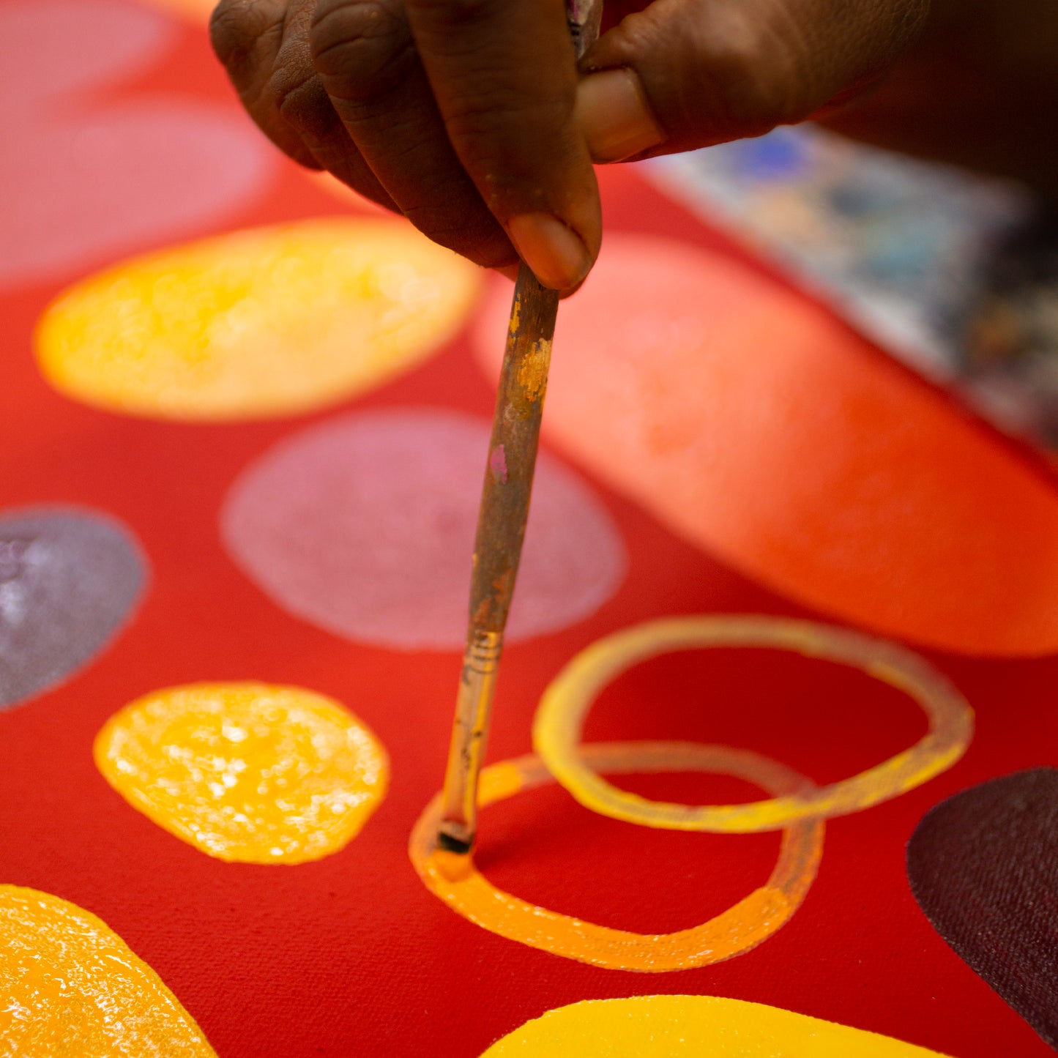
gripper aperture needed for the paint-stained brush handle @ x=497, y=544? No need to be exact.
7 millimeters.
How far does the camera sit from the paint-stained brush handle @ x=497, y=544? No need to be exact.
290 millimeters.
